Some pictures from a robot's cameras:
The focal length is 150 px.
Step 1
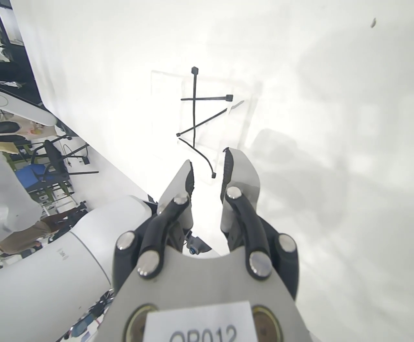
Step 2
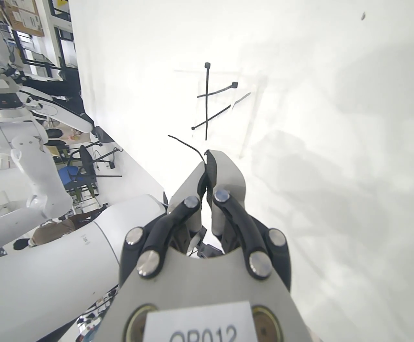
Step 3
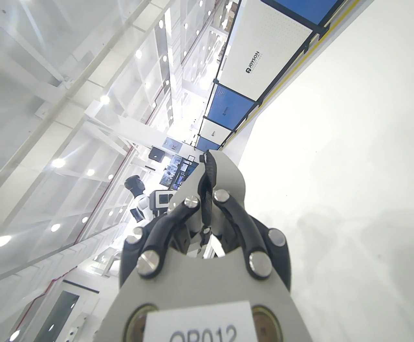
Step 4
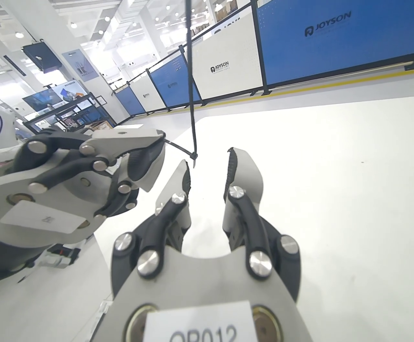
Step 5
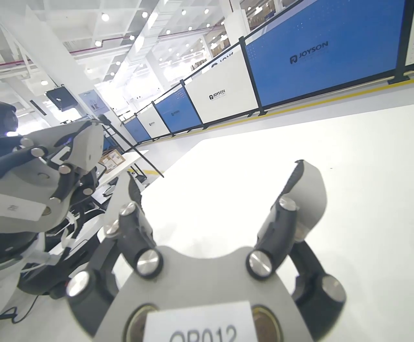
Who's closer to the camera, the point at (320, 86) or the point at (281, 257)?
point at (281, 257)
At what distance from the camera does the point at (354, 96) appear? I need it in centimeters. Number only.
148.5
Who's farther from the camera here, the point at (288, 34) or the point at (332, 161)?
point at (288, 34)
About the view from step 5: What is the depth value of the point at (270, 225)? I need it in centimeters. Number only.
7.0
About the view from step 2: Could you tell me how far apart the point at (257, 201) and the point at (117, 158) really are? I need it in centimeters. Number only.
296.2
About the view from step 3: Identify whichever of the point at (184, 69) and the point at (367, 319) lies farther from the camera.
point at (184, 69)
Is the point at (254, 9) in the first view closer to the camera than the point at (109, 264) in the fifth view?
nope
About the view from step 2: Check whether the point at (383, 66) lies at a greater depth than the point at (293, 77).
nope
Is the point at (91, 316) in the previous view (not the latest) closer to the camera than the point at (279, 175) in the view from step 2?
nope
